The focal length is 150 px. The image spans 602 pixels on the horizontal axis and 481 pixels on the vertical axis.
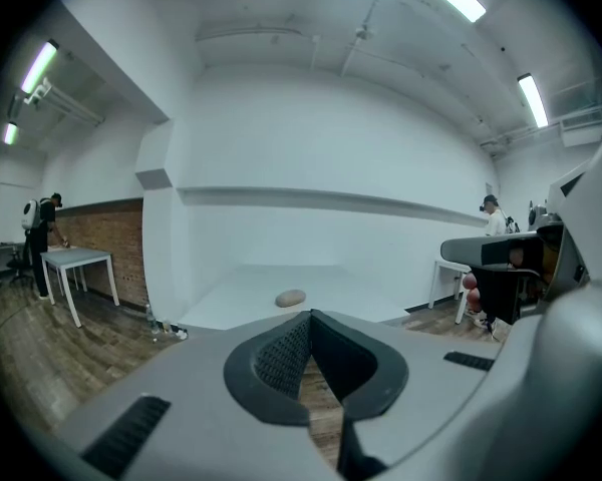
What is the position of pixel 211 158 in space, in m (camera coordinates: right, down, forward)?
(-0.813, -0.731, 1.154)

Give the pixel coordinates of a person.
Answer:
[41,230]

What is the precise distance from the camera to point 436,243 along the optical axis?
68.16 inches

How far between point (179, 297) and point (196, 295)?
7.47 inches

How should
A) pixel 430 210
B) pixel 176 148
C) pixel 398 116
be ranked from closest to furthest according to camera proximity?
pixel 176 148, pixel 398 116, pixel 430 210

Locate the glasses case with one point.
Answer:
(291, 299)

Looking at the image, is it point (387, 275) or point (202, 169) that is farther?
point (387, 275)

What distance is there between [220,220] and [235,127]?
35.32 inches

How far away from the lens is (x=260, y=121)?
117.2cm

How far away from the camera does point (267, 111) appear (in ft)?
3.829

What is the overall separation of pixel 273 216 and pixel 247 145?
70.1 centimetres

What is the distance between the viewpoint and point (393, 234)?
1.609 meters

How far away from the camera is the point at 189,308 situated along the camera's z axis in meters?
1.361

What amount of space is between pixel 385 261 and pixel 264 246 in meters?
1.370

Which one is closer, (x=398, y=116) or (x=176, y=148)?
(x=176, y=148)

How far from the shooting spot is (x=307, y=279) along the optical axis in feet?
3.618

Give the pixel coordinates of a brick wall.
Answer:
(105,241)

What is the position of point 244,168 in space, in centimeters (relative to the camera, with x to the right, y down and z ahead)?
(-49.7, -62.3, 120.5)

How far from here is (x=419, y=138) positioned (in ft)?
4.587

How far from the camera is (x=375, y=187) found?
1.373 meters

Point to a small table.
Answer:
(80, 264)

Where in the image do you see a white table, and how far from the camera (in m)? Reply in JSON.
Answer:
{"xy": [231, 295], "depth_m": 0.777}
